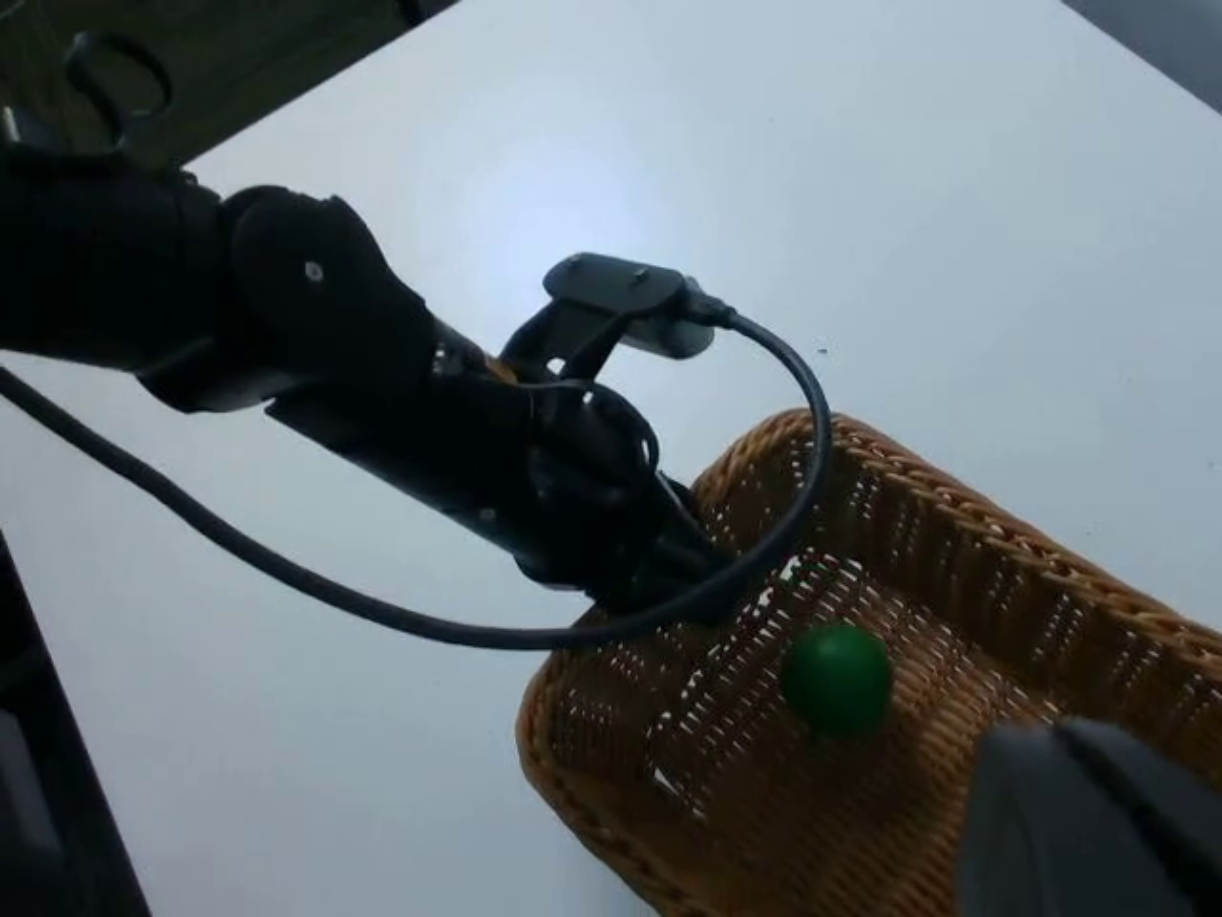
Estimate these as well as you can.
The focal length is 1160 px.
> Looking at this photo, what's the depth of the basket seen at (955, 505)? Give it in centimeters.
47.3 centimeters or so.
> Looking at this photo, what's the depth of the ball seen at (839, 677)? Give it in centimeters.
48.3 centimeters or so.
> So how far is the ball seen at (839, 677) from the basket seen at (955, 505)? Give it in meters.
Roughly 0.085 meters.
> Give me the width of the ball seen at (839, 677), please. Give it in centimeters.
It measures about 4.6 centimeters.
